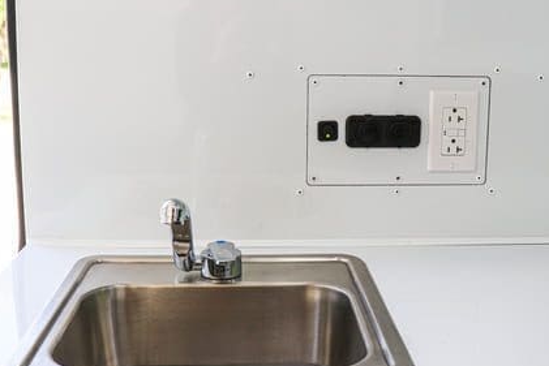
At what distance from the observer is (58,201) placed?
1324 mm

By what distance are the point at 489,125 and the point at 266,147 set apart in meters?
0.40

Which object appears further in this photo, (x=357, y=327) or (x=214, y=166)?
(x=214, y=166)

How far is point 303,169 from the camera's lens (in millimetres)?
1340

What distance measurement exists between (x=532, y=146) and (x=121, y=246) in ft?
2.48

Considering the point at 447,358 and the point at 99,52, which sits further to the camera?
the point at 99,52

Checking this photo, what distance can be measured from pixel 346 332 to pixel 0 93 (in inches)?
361

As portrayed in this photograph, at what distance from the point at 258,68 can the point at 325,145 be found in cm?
18

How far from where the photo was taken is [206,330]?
120 cm

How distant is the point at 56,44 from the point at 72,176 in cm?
23

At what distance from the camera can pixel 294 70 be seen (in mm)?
1311

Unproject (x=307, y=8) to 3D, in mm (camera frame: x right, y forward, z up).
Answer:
(55, 1296, 299)

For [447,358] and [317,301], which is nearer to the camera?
[447,358]

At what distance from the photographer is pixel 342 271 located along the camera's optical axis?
4.05ft

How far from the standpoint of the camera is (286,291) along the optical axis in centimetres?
119

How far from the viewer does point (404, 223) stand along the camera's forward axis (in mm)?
1376

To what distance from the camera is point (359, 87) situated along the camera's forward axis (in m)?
1.32

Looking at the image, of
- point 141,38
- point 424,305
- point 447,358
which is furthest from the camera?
point 141,38

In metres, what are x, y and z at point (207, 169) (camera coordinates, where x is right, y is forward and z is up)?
(-0.12, 1.33, 0.02)

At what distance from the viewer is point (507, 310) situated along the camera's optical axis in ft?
3.52

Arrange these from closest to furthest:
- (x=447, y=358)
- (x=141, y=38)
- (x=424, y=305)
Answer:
(x=447, y=358) → (x=424, y=305) → (x=141, y=38)

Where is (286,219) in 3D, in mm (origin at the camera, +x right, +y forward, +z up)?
(21, 1354, -65)

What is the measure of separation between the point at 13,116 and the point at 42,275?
0.31m
